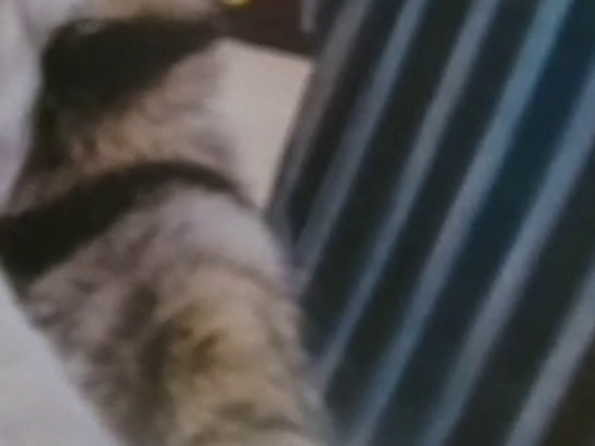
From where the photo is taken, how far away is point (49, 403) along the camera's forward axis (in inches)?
5.05

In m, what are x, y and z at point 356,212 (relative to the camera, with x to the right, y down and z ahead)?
(0.006, -0.001, 0.111)

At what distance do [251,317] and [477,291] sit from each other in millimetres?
25

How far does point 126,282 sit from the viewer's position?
4.89 inches

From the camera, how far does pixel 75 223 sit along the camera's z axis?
0.128 m

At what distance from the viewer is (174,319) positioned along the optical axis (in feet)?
0.396

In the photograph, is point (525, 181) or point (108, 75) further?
point (108, 75)

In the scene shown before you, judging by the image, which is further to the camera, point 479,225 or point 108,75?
point 108,75

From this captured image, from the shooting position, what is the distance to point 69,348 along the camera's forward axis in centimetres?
12.7

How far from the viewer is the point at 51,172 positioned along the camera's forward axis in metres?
0.130

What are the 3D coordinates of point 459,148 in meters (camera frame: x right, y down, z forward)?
(0.015, -0.007, 0.107)

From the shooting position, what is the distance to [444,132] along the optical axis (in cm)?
10.8

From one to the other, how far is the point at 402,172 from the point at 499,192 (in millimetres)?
10

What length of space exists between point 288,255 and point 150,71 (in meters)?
0.027

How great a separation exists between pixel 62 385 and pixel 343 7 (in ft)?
0.176

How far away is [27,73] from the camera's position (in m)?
0.133

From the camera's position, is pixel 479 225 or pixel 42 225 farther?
pixel 42 225

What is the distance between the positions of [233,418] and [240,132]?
0.030 metres

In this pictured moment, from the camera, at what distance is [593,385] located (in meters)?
0.099

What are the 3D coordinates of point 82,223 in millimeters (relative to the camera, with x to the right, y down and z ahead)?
(-25, 0, 128)

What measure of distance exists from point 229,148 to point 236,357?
0.022 meters
